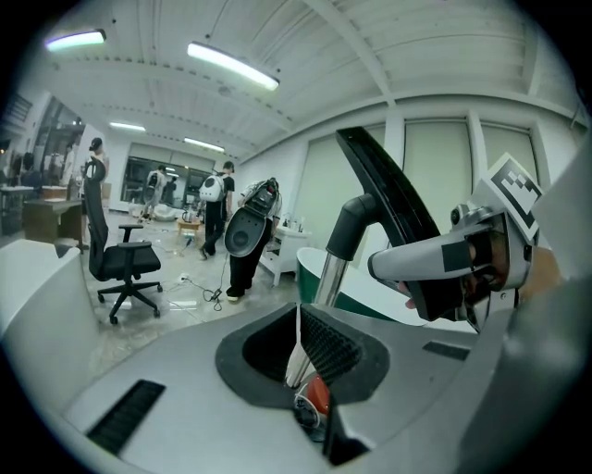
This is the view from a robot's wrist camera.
1. How far does the chrome vacuum wand lie from the point of view of this shot in centimetres? Number only.
18
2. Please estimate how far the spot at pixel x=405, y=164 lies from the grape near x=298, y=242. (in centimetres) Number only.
Not in the image
